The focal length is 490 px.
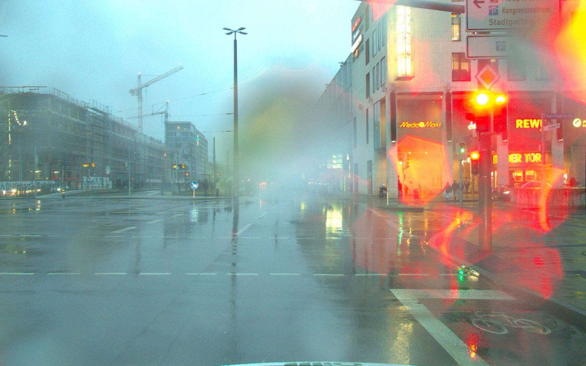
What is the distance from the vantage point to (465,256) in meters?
10.4

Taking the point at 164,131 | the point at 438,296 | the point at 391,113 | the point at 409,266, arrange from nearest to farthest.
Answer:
the point at 438,296, the point at 409,266, the point at 164,131, the point at 391,113

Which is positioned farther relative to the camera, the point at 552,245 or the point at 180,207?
the point at 180,207

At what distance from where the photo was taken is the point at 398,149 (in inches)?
1930

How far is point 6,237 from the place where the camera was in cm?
1222

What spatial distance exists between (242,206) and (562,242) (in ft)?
141

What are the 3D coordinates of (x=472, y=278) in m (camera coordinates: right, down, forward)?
(2.77, 1.49, 7.84)

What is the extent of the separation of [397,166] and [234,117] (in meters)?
15.6

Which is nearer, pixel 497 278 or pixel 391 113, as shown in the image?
pixel 497 278

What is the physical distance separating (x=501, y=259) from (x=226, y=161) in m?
31.7

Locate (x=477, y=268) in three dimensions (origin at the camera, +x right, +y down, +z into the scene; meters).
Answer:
(3.16, 1.48, 8.68)

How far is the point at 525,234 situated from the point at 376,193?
37.9 metres

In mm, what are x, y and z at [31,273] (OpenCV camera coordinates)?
(-4235, 1415, 7849)

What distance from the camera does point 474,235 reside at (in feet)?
35.5

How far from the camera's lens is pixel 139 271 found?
26.1 feet

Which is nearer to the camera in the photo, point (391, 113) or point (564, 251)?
point (564, 251)

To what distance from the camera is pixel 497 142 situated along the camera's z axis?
45.6m

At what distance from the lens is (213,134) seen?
3923cm

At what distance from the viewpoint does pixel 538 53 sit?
10.5 m

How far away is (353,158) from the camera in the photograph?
6205 centimetres

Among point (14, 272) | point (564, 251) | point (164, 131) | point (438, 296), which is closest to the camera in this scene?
point (438, 296)

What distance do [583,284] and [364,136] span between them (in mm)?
49354

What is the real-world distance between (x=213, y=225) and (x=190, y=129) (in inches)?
295
